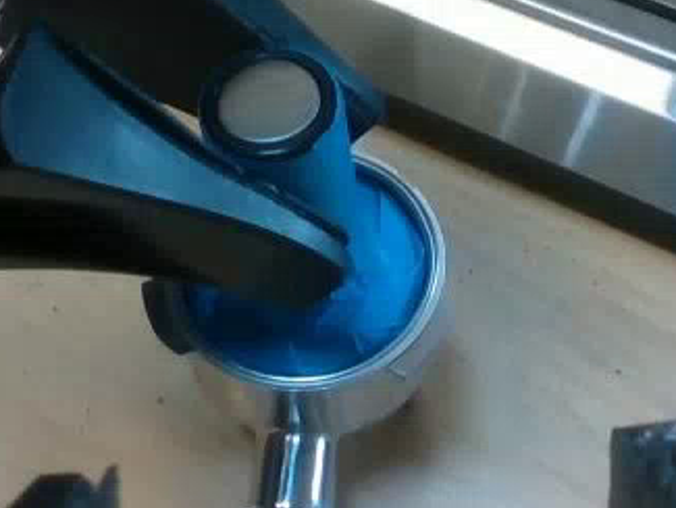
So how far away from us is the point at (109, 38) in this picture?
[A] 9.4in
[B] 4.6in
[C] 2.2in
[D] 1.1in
[A] 9.4in
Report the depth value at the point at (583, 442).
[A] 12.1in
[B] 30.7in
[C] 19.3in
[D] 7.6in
[A] 12.1in
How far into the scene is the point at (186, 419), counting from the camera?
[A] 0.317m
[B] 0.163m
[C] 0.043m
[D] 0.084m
[A] 0.317m
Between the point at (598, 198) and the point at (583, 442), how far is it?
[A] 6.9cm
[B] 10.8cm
[A] 6.9cm
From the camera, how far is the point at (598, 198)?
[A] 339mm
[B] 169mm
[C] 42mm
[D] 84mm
[A] 339mm
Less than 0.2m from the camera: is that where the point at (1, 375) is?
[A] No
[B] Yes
[A] No
